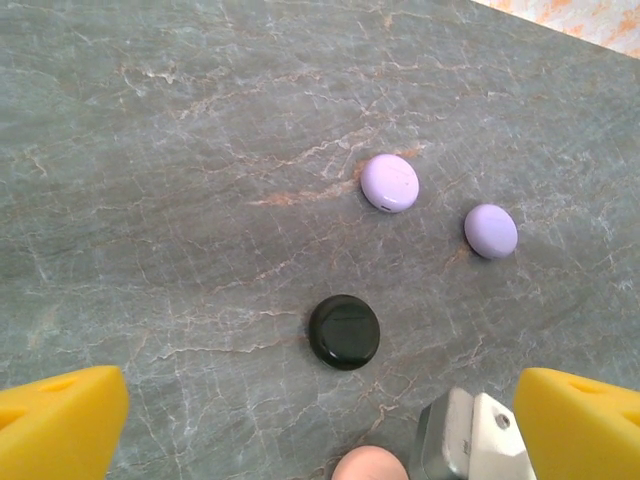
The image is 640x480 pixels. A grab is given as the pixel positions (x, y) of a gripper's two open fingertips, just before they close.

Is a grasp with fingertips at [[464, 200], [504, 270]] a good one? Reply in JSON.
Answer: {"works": true}

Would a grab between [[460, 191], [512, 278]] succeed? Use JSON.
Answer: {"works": true}

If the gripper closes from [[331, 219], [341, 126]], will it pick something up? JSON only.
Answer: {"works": false, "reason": "misses"}

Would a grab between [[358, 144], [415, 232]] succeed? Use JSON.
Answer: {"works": true}

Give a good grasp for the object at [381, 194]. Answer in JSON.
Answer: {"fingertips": [[356, 157], [413, 219]]}

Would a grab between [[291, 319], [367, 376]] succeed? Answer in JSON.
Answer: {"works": true}

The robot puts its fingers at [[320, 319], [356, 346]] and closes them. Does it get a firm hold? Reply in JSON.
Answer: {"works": false, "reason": "too_narrow"}

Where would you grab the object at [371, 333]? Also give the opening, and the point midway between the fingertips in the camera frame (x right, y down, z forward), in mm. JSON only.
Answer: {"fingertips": [[321, 283], [357, 385]], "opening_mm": 71, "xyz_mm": [16, 62, 266]}

